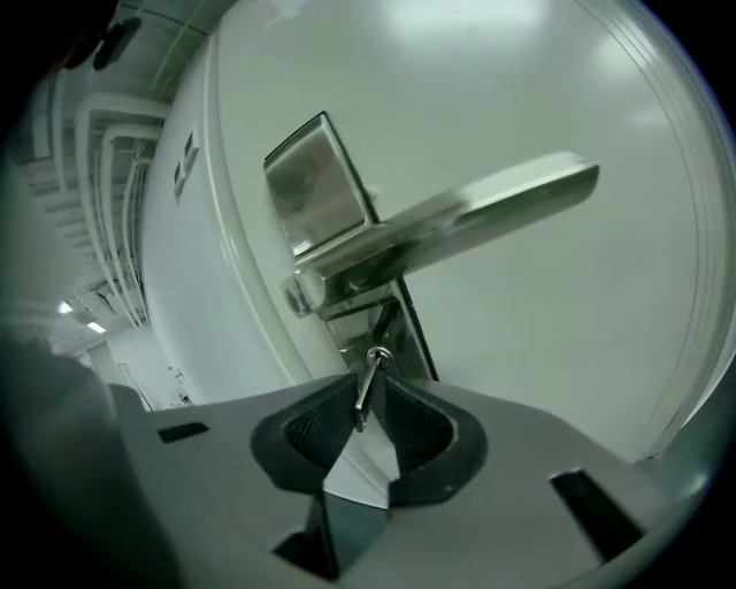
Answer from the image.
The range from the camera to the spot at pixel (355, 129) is 4.1 inches.
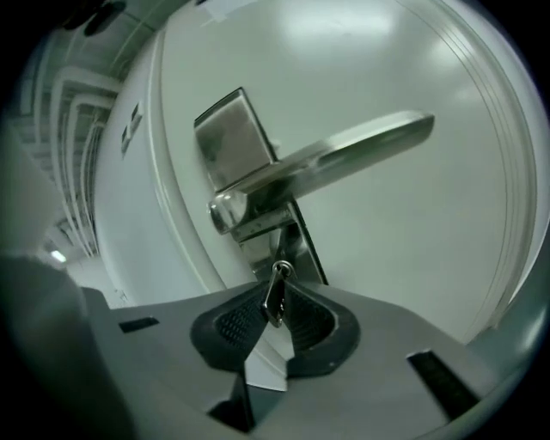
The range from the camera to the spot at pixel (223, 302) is 2.6 inches.
